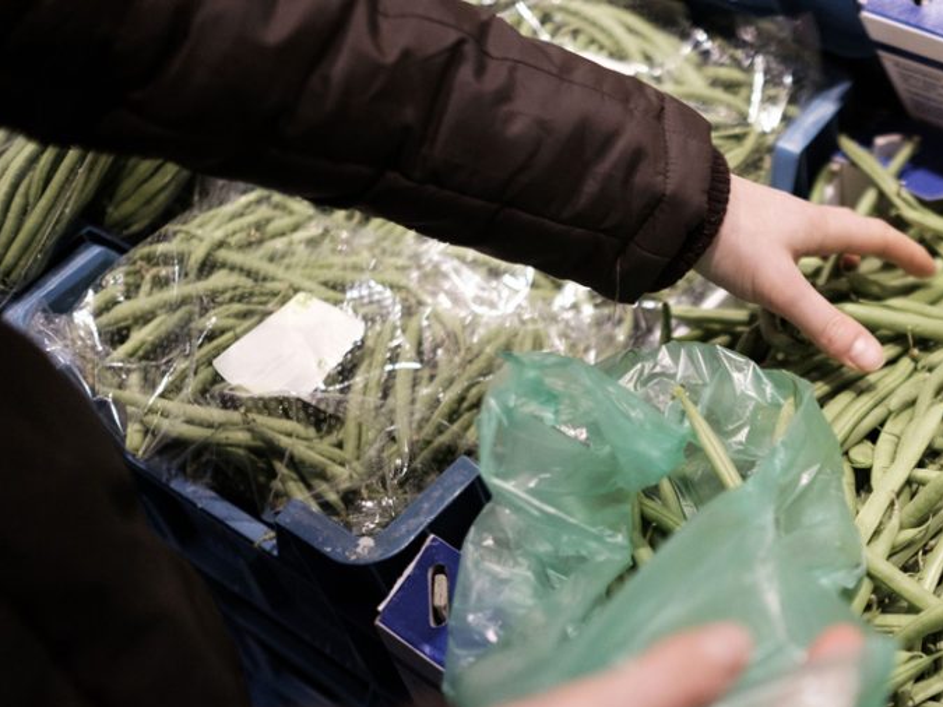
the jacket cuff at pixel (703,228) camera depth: 104.1 centimeters
